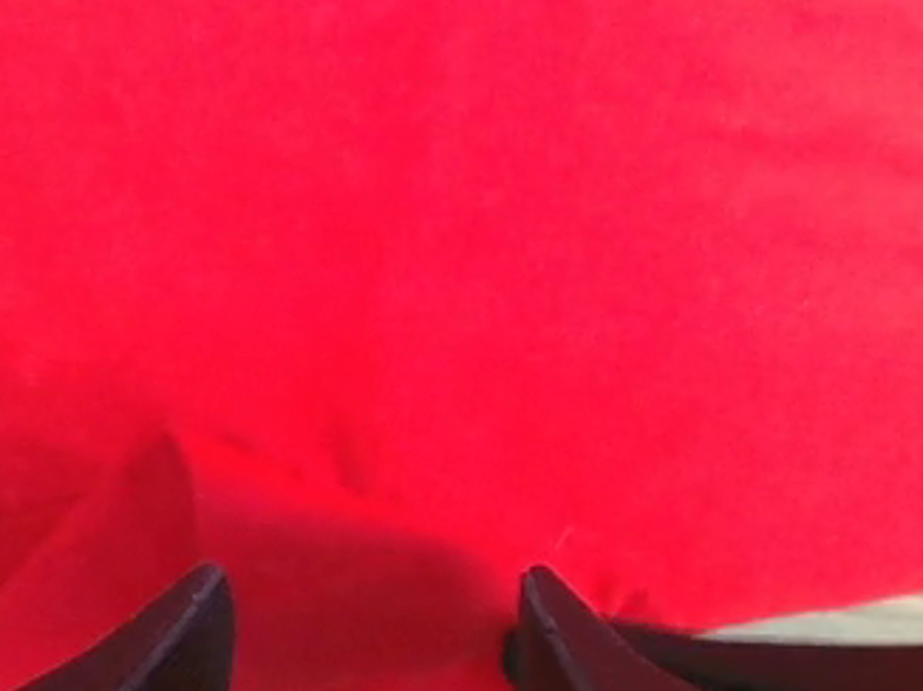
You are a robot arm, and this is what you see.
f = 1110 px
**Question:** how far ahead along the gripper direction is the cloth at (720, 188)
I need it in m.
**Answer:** Around 0.139 meters to go.

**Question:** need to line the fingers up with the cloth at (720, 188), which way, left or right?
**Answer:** Right, as far as I can tell.

